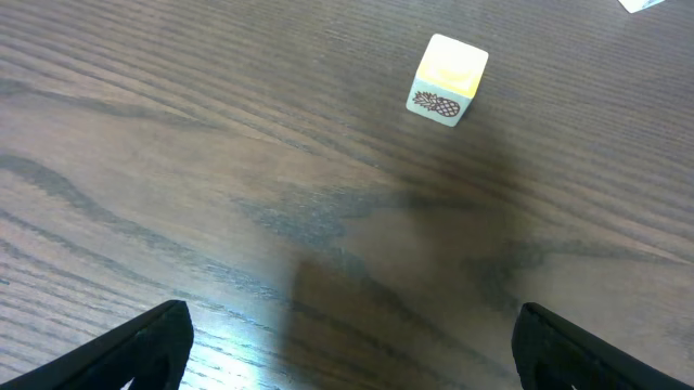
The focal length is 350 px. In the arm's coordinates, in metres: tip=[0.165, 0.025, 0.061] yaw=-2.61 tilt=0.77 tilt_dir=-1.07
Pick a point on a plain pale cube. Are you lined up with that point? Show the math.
Plain pale cube: at (453, 61)
Going straight down, the gripper lands at: (342, 315)
Error right in the picture ≈ 0.052 m
Error up in the picture ≈ 0.118 m
Picture right, in the arm's axes = (cos(yaw), sin(yaw)) = (cos(-2.61), sin(-2.61)) = (-0.862, -0.507)
Picture up, in the arm's axes = (-sin(yaw), cos(yaw)) = (0.507, -0.862)
Move = error right × picture right + error up × picture up = 0.052 × (-0.862, -0.507) + 0.118 × (0.507, -0.862) = (0.015, -0.128) m
New position = tip + move = (0.165, 0.025) + (0.015, -0.128) = (0.180, -0.103) m
Distance to move = √(0.015² + (-0.128)²) = 0.129 m
Lined up (within 0.02 m)? 0.129 ≥ 0.02, so no
